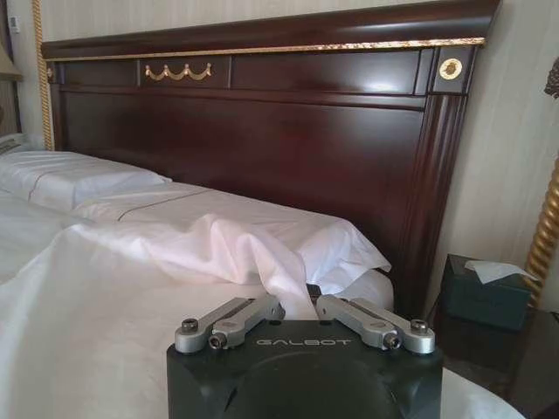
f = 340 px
**How far back from the lens is point (x=530, y=41)?**
0.844 m

**How far back from the lens is point (x=516, y=38)?**
0.855 m

**How far back from the lens is point (x=424, y=204)?**
0.850 m

**How far back from the lens is point (x=411, y=281)?**
0.919 m

